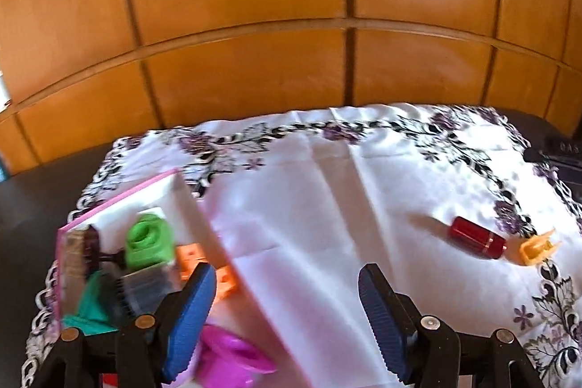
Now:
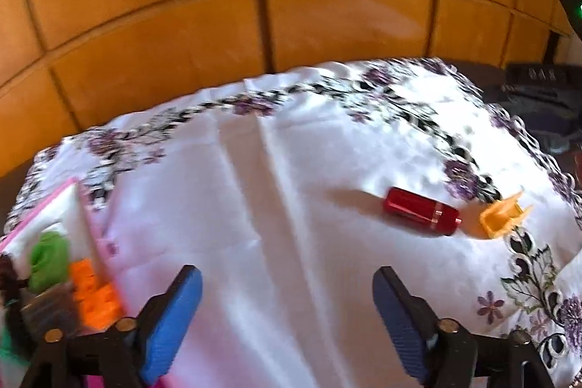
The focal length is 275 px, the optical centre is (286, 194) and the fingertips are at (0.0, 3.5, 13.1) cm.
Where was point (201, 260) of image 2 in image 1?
[305, 257]
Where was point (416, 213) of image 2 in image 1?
[474, 239]
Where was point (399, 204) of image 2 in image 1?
[461, 230]
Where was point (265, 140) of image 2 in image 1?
[356, 166]
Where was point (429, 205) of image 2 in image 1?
[484, 233]
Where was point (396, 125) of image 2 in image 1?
[458, 167]
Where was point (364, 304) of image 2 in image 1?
[434, 304]
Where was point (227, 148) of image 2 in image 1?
[321, 167]
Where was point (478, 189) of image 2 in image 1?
[519, 226]
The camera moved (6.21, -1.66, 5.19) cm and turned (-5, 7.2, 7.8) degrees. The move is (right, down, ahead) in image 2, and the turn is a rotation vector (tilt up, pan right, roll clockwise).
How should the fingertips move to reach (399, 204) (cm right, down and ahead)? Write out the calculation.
Match in image 1: (461, 230)
Lens distortion: too large to triangulate
Estimated depth ~ 22.5 cm
Right of the camera ~ 9.8 cm
Down from the camera ~ 0.8 cm
Offset = (right, down, depth) - fingertips = (9.8, 0.8, 22.5) - (0.0, 3.5, 13.1) = (9.8, -2.7, 9.4) cm
Would the fingertips close on that exact spot? no
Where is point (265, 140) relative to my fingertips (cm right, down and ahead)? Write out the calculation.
Match in image 1: (356, 166)
Lens distortion: small
Corrected for the turn = (356, 166) rotated by (5, -7.2, -7.8) degrees = (315, 136)
Disparity in x = 315 - 265 = 50 px
Pixels from centre = 315 - 286 = 29 px
Depth = (focal length * move right - pixels from centre * move ahead) / disparity = (275 * 6.21 - 29 * 5.19) / 50 = (1707.75 - 150.51) / 50 = 1557.24 / 50 = 31.1 cm
Right of the camera = (x - centre x) * depth / focal length = (265 - 286) * 31.1 / 275 = -2.4 cm
Down from the camera = (y - centre y) * depth / focal length = (140 - 194) * 31.1 / 275 = -6.1 cm
Offset = (right, down, depth) - fingertips = (-2.4, -6.1, 31.1) - (0.0, 3.5, 13.1) = (-2.4, -9.6, 18.0) cm
Would the fingertips close on that exact spot? no
